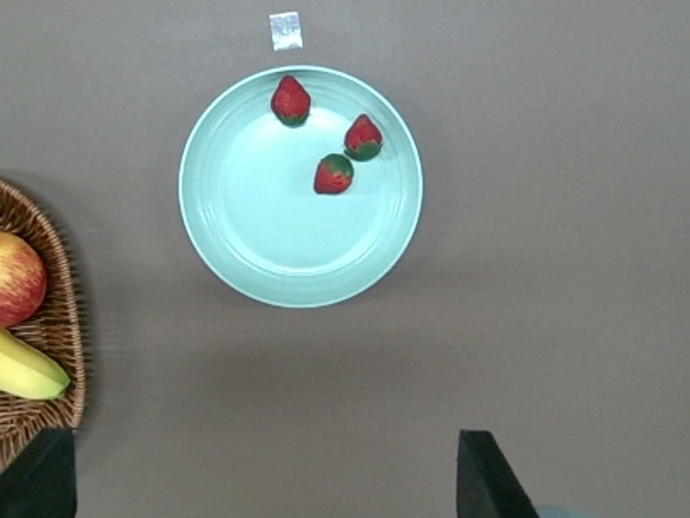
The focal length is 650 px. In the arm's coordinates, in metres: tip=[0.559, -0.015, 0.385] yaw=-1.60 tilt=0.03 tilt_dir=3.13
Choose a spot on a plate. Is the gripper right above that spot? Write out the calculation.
Plate: pixel (291, 246)
Where the gripper would land: (297, 218)
Gap right in the picture ≈ -0.005 m
Gap up in the picture ≈ -0.024 m
Picture right, in the arm's axes = (cos(yaw), sin(yaw)) = (cos(-1.60), sin(-1.60)) = (-0.029, -1.000)
Picture up, in the arm's axes = (-sin(yaw), cos(yaw)) = (1.000, -0.029)
Move = gap right · picture right + gap up · picture up = -0.005 · (-0.029, -1.000) + (-0.024) · (1.000, -0.029) = (-0.024, 0.006) m
Goal = tip + move = (0.559, -0.015) + (-0.024, 0.006) = (0.535, -0.009) m
Distance to move = √((-0.024)² + 0.006²) = 0.025 m
Lined up (within 0.02 m)? 0.025 ≥ 0.02, so no
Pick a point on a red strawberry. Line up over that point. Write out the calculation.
Red strawberry: pixel (291, 104)
Where the gripper would land: (297, 218)
Gap right in the picture ≈ -0.002 m
Gap up in the picture ≈ 0.094 m
Picture right, in the arm's axes = (cos(yaw), sin(yaw)) = (cos(-1.60), sin(-1.60)) = (-0.029, -1.000)
Picture up, in the arm's axes = (-sin(yaw), cos(yaw)) = (1.000, -0.029)
Move = gap right · picture right + gap up · picture up = -0.002 · (-0.029, -1.000) + 0.094 · (1.000, -0.029) = (0.094, -0.001) m
Goal = tip + move = (0.559, -0.015) + (0.094, -0.001) = (0.653, -0.016) m
Distance to move = √(0.094² + (-0.001)²) = 0.094 m
Already lined up (within 0.02 m)? 0.094 ≥ 0.02, so no
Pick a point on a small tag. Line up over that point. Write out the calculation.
Small tag: pixel (283, 24)
Where the gripper would land: (297, 218)
Gap right in the picture ≈ -0.008 m
Gap up in the picture ≈ 0.161 m
Picture right, in the arm's axes = (cos(yaw), sin(yaw)) = (cos(-1.60), sin(-1.60)) = (-0.029, -1.000)
Picture up, in the arm's axes = (-sin(yaw), cos(yaw)) = (1.000, -0.029)
Move = gap right · picture right + gap up · picture up = -0.008 · (-0.029, -1.000) + 0.161 · (1.000, -0.029) = (0.161, 0.003) m
Goal = tip + move = (0.559, -0.015) + (0.161, 0.003) = (0.720, -0.012) m
Distance to move = √(0.161² + 0.003²) = 0.161 m
Already lined up (within 0.02 m)? 0.161 ≥ 0.02, so no
